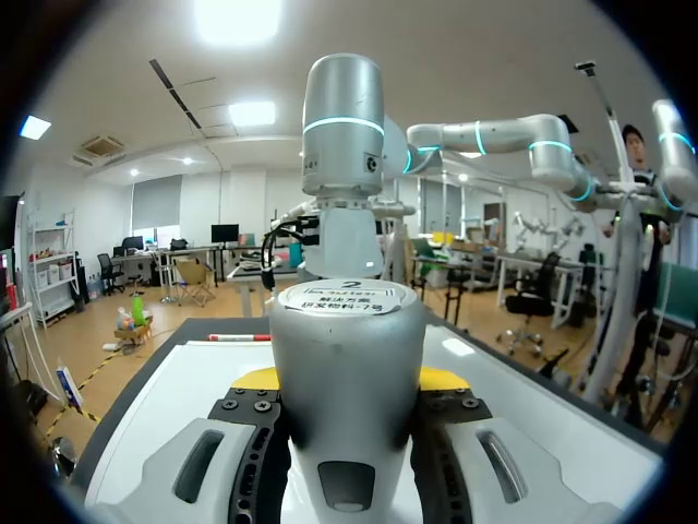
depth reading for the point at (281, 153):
3.8 m.
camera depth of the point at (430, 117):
2.6 m.
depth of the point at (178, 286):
3.3 m.
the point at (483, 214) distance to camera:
4.7 m.
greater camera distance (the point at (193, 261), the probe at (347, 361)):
The point at (193, 261).
